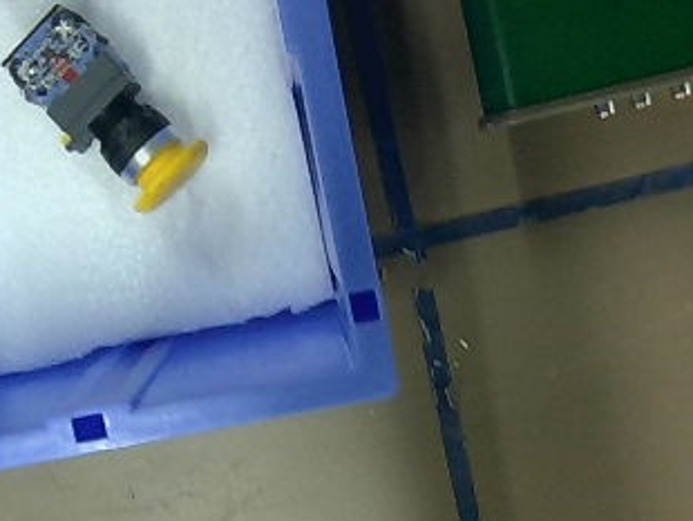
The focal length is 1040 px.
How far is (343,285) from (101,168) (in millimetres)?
149

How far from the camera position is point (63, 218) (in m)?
0.430

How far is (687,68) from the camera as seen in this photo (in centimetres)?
39.6

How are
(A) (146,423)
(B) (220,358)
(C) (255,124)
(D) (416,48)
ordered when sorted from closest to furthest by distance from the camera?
1. (A) (146,423)
2. (B) (220,358)
3. (C) (255,124)
4. (D) (416,48)

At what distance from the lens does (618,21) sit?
1.293ft

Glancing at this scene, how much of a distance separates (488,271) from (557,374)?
0.057 meters

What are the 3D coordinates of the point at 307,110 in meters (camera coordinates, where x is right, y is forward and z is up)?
(-0.012, 0.330, 0.047)

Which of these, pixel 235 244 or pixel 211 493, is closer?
pixel 235 244

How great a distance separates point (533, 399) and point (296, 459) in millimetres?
112

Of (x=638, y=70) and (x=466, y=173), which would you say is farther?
(x=466, y=173)

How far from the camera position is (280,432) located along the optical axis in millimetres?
472

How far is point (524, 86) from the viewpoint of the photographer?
0.394 meters

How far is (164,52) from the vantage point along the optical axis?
0.427 metres

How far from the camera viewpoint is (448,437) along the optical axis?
0.476 metres

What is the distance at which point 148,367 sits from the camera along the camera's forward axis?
15.17 inches

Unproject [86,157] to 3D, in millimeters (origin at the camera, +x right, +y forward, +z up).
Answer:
(-108, 429, 43)

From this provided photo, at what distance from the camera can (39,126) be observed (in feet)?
1.401

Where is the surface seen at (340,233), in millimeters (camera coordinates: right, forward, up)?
(-2, 328, 8)

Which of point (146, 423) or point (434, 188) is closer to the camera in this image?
point (146, 423)

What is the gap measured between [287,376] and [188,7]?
0.172 meters

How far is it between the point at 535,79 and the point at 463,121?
74mm

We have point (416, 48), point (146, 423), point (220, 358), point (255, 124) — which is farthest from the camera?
point (416, 48)

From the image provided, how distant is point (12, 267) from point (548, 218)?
0.768 feet
